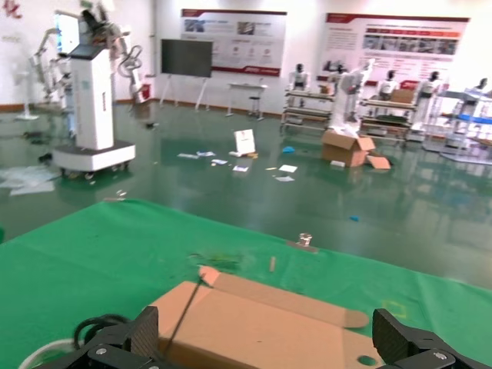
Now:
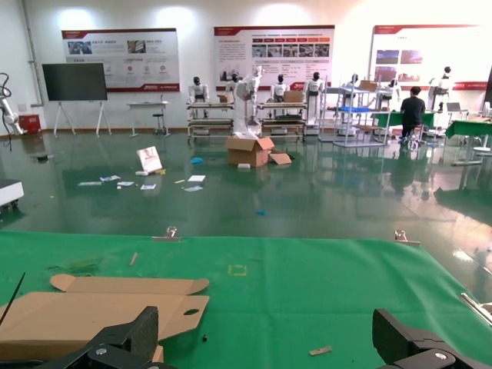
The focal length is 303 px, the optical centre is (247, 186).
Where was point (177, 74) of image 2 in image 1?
[280, 59]
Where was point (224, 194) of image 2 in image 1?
[313, 189]
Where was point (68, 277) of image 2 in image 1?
[213, 271]
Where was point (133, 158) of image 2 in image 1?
[225, 137]
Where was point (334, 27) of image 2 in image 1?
[468, 20]
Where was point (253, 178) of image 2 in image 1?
[344, 178]
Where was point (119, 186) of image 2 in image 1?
[214, 163]
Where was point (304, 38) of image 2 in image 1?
[427, 32]
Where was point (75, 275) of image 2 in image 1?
[219, 270]
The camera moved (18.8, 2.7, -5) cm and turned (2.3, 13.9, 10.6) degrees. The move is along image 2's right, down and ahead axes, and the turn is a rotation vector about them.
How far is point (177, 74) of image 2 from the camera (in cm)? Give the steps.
Same point in image 1: (280, 59)
Lens distortion: small
Without the rotation = (280, 59) rotated by (-2.3, -13.9, -10.6) degrees = (184, 75)
Parallax in x = 184 - 177 = 7 px, too small to triangulate
Depth by eye: about 707.6 cm
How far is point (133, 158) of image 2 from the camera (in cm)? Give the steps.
Same point in image 1: (225, 137)
Lens distortion: small
Without the rotation = (225, 137) rotated by (-2.3, -13.9, -10.6) degrees = (141, 159)
Parallax in x = 141 - 133 = 8 px, too small to triangulate
Depth by eye: about 491.9 cm
